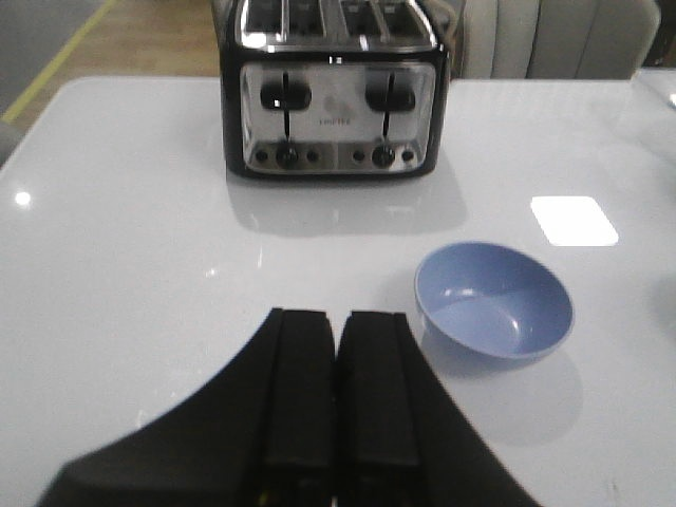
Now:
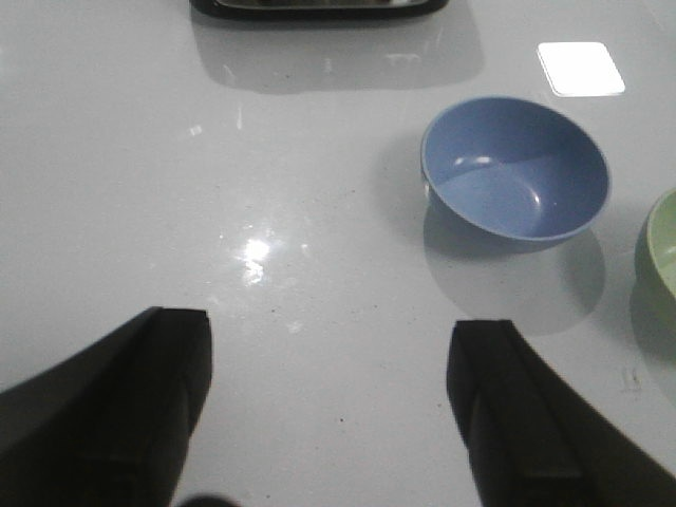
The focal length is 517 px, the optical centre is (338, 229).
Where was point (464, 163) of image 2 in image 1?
[452, 294]
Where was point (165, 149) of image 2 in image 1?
[200, 282]
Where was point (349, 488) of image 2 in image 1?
out of view
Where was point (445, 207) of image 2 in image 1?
[437, 330]
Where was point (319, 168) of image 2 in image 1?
[330, 298]
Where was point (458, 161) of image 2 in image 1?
[447, 292]
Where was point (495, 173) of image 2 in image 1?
[479, 304]
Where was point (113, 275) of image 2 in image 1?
[151, 388]
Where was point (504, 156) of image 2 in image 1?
[485, 290]
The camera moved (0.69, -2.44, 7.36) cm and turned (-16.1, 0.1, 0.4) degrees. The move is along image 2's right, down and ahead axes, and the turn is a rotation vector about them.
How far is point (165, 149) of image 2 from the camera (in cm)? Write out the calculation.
Same point in image 1: (200, 282)
Lens distortion: small
Without the rotation = (200, 282) rotated by (16.1, -0.1, -0.4) degrees = (197, 137)
Shift in x = 197 - 165 = 32 px
Pixels from centre = 197 - 338 = -141 px
Depth = (focal length * move right - pixels from centre * move ahead) / shift = (517 * 0.69 - (-141) * 7.36) / 32 = (356.73 - (-1037.76)) / 32 = 1394.49 / 32 = 43.6 cm
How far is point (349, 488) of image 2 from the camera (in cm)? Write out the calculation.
Same point in image 1: out of view, so can't triangulate
Estimated depth: about 30.4 cm
